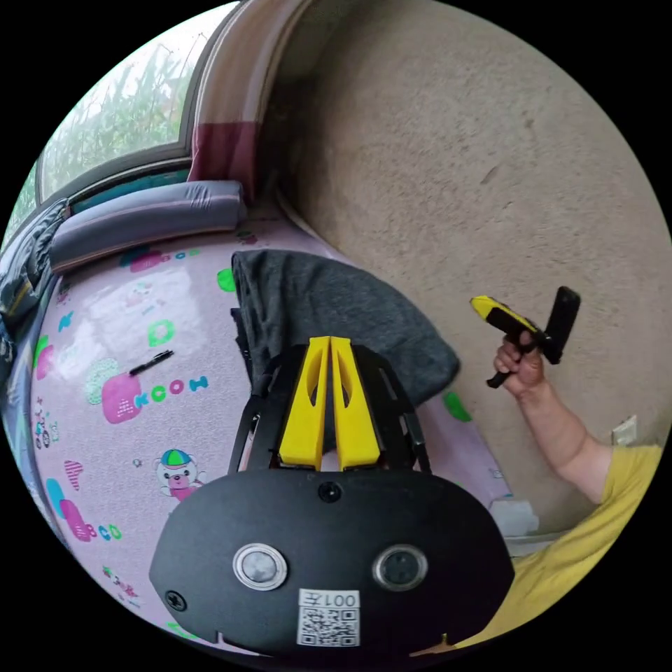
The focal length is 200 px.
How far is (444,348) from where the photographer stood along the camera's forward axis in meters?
0.333

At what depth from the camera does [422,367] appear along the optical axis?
0.313 meters
